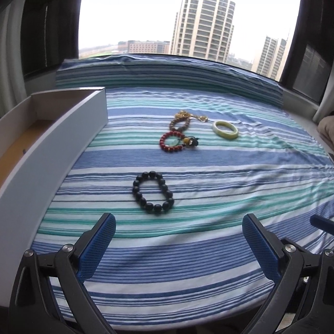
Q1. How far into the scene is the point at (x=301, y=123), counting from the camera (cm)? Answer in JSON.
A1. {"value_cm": 63.0}

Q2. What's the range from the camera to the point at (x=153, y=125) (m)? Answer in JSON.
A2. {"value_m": 0.400}

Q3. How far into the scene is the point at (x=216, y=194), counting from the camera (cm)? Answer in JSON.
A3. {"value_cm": 26.4}

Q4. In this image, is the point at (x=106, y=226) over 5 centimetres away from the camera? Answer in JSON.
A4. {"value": true}

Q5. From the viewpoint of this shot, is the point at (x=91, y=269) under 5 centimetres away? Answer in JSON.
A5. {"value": false}

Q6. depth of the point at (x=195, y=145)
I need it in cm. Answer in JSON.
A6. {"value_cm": 35.5}

